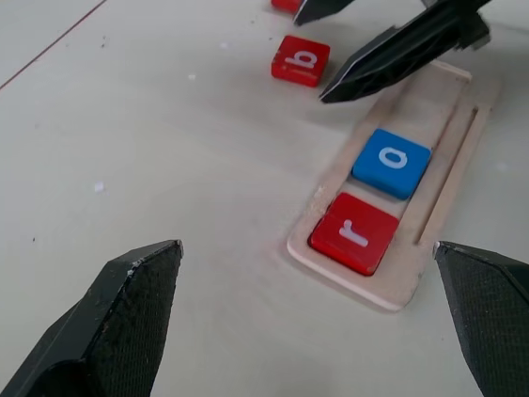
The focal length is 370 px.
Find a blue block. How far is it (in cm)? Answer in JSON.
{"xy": [391, 164], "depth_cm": 18.7}
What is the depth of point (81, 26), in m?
0.27
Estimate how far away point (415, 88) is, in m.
0.23
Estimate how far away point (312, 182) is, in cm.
19.5
